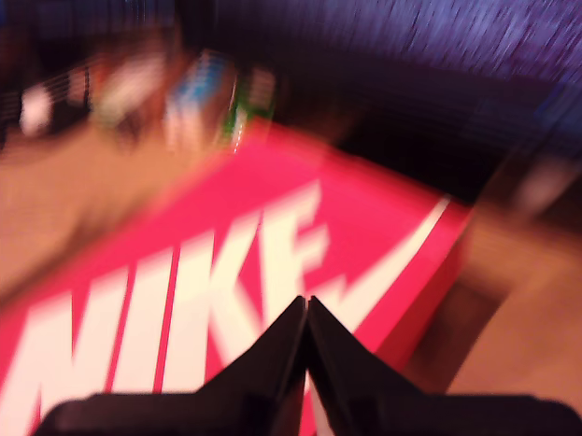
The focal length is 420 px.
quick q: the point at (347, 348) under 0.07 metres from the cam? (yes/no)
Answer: no
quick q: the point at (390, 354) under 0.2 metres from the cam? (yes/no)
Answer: no
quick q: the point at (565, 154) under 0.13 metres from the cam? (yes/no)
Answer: no
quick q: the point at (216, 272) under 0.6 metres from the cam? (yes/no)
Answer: yes
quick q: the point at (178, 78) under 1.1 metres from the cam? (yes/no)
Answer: yes
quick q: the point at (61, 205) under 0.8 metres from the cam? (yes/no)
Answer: yes
